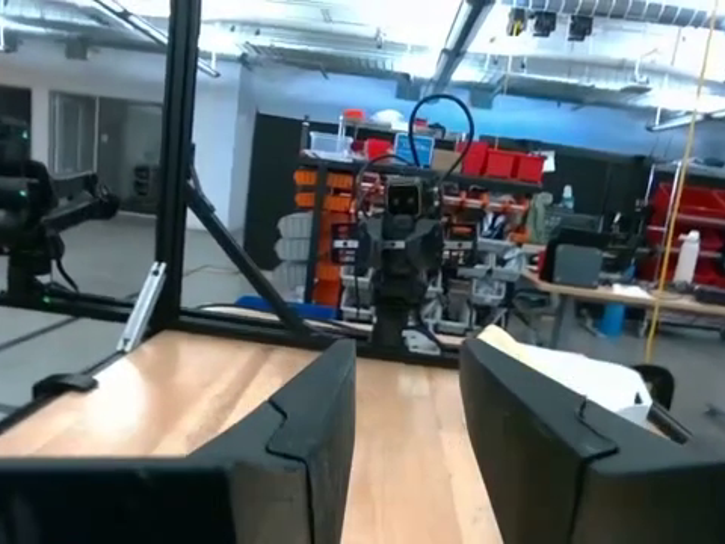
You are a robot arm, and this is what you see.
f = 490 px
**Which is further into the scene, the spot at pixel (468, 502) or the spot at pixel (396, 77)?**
the spot at pixel (396, 77)

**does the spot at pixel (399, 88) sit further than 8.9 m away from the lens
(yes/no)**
no

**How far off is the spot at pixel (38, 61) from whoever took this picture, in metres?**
4.97 m

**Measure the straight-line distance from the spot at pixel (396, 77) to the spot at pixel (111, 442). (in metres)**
5.25 m

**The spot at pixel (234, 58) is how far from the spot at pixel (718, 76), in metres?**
4.63 m

